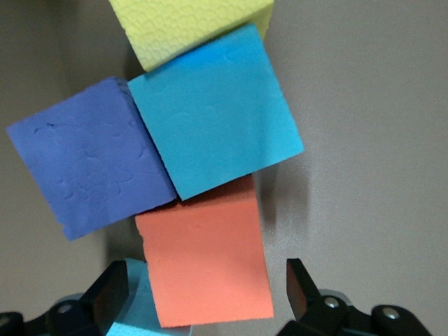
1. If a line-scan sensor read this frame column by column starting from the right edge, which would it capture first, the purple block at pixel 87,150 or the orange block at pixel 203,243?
the orange block
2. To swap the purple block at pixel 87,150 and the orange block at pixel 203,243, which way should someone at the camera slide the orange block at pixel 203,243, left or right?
left
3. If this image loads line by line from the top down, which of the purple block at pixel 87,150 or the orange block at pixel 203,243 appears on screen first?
the purple block
